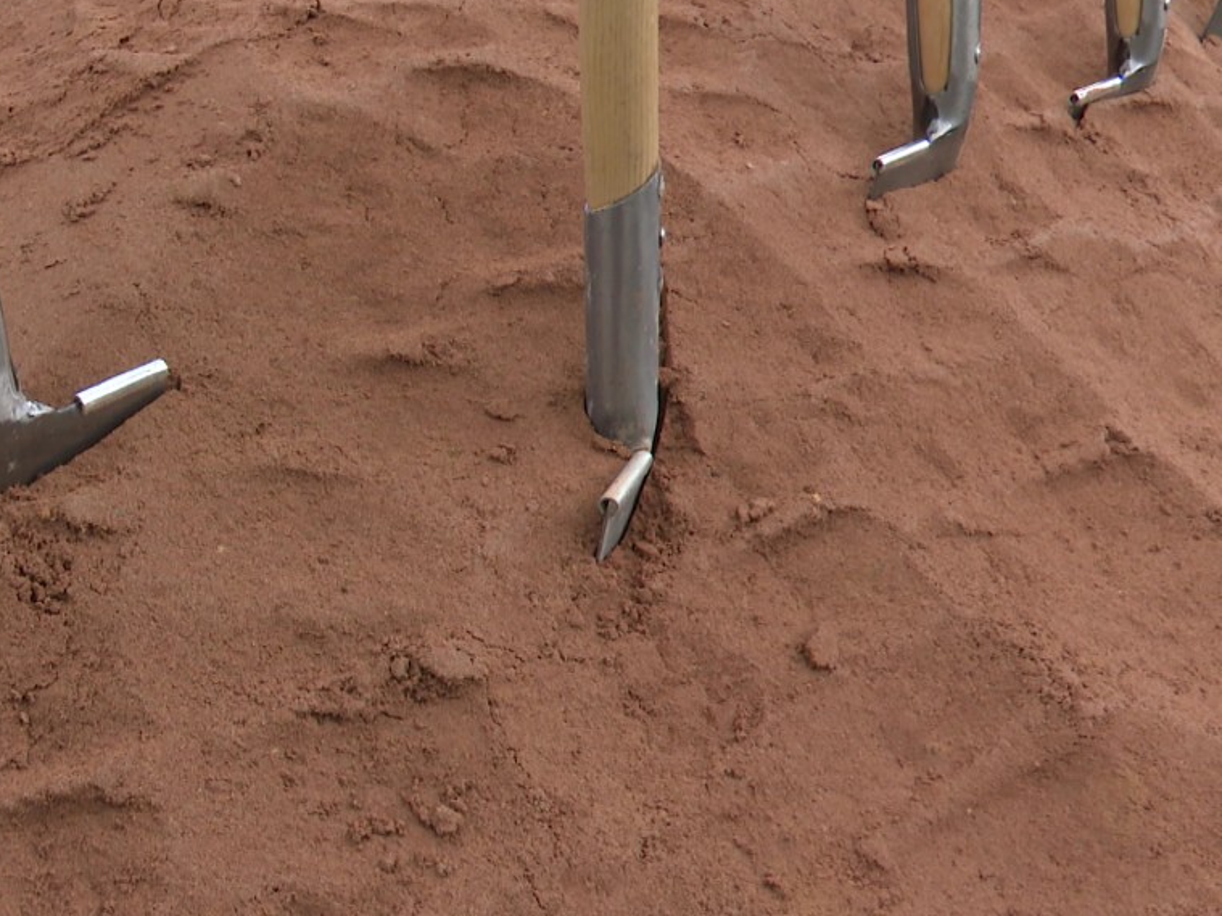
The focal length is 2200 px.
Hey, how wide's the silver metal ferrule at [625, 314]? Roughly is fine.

3 centimeters

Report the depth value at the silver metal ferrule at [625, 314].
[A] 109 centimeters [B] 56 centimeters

[A]

